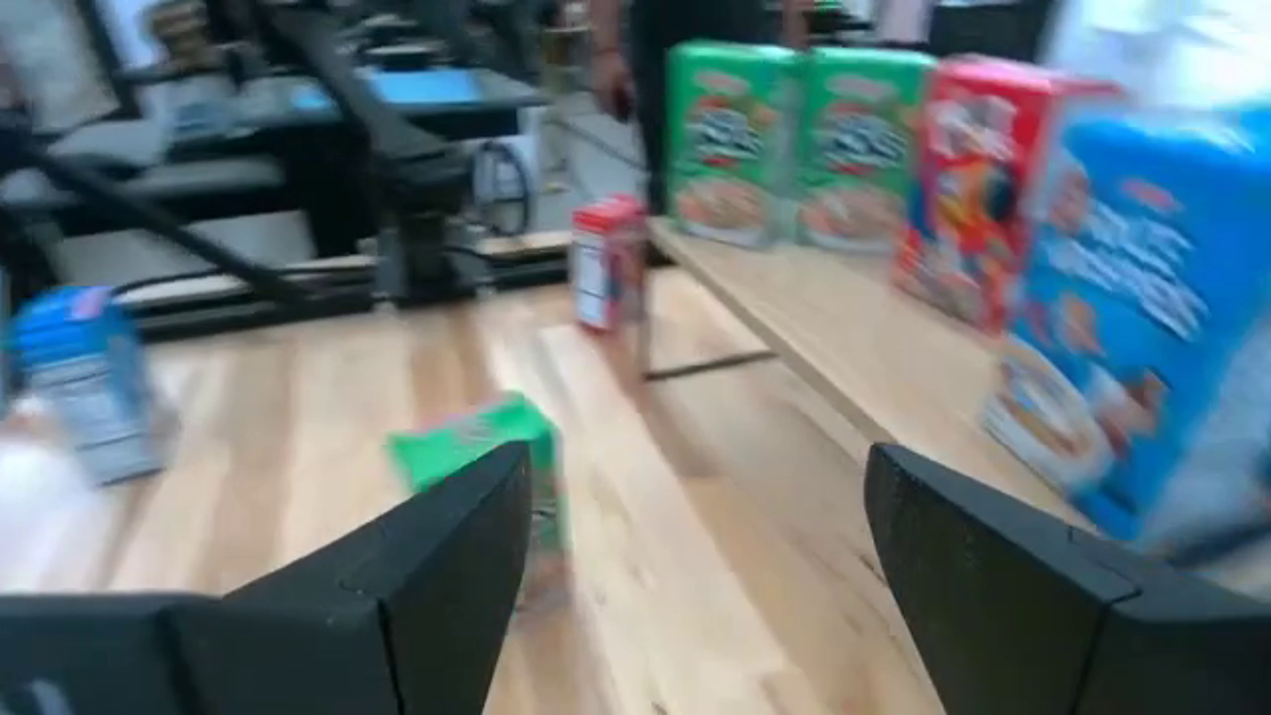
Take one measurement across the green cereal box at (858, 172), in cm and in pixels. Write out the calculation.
Real span ≈ 12.2 cm
Edge pixels: (852, 248), (870, 50)
Span in the image = √((870 - 852)² + (248 - 50)²) = 199 px
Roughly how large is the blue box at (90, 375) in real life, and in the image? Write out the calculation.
Real span ≈ 13.7 cm
Edge pixels: (49, 292), (139, 473)
Span in the image = √((139 - 49)² + (473 - 292)²) = 202 px
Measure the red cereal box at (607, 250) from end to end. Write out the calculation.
Real span ≈ 12.7 cm
Edge pixels: (607, 199), (607, 330)
Span in the image = 330 - 199 = 131 px
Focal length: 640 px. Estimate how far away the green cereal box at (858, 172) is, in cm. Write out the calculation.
Depth = focal length · real span / span in the image = 640 · 12.2 / 199 = 39.2 cm
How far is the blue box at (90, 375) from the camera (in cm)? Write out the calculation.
Depth = focal length · real span / span in the image = 640 · 13.7 / 202 = 43.4 cm
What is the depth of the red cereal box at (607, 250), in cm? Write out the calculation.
Depth = focal length · real span / span in the image = 640 · 12.7 / 131 = 62.0 cm
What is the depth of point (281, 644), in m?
0.044
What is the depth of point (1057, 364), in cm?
22.3
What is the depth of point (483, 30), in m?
0.525
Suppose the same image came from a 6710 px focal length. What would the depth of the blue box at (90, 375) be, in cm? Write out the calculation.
Depth = focal length · real span / span in the image = 6710 · 13.7 / 202 = 455.1 cm
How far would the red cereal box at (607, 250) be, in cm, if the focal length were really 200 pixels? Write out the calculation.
Depth = focal length · real span / span in the image = 200 · 12.7 / 131 = 19.4 cm
